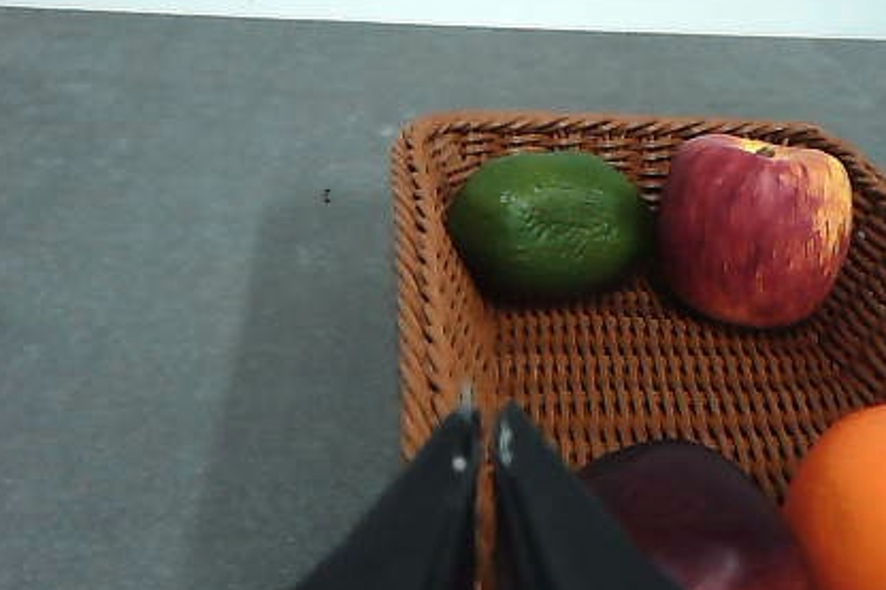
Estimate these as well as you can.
For a viewer looking at a mirror reflection of this photo, which item sits on the left-hand side, the green lime or the red apple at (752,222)?
=> the red apple
If this photo were printed on thin paper and held up to a light, would the red apple look to the right or left of the green lime when seen from the front?
=> right
